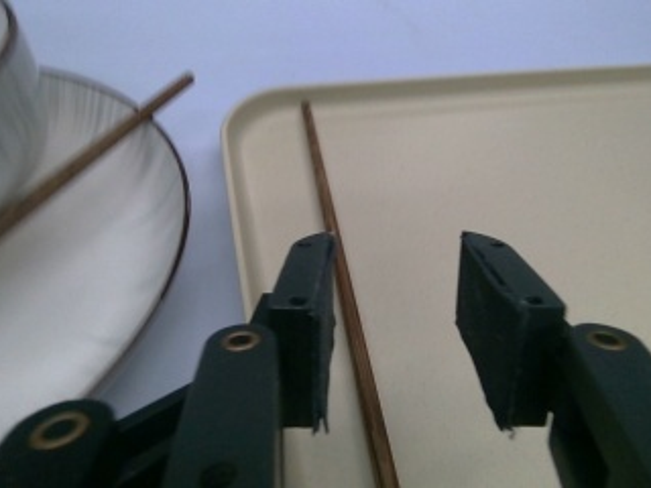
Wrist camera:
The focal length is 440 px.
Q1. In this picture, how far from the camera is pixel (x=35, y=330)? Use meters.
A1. 0.145 meters

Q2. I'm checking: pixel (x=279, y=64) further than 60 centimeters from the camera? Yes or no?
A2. no

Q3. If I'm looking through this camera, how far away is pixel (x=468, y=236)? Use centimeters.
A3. 9.3 centimeters

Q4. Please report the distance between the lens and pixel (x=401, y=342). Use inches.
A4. 6.0 inches

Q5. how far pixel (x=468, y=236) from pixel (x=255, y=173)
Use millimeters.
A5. 127 millimeters

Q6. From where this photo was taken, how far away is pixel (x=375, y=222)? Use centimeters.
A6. 18.7 centimeters

